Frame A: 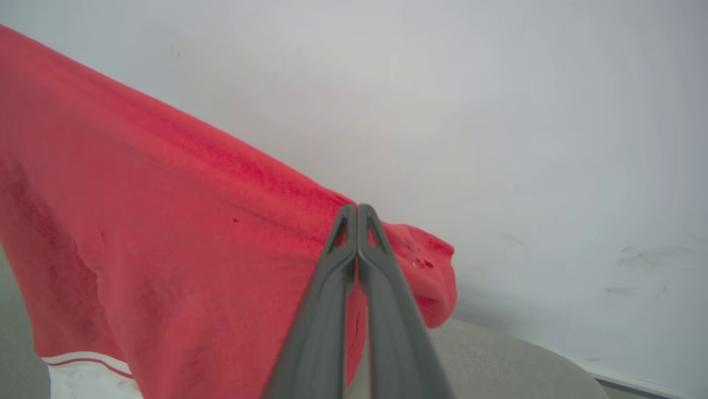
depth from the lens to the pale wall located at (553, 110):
31.6 cm
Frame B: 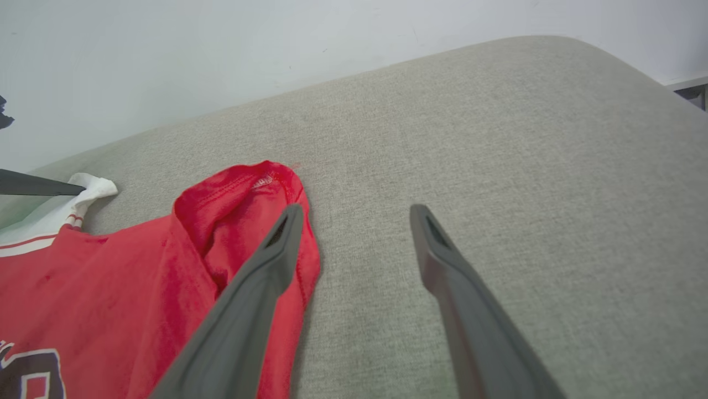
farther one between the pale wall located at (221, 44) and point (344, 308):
the pale wall located at (221, 44)
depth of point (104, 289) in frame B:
17.3 cm
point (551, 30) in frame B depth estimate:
49.4 cm
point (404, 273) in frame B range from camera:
15.9 cm
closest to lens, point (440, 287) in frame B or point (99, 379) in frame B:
point (440, 287) in frame B
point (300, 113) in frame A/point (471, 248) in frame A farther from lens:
point (471, 248) in frame A
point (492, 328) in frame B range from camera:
6.2 cm
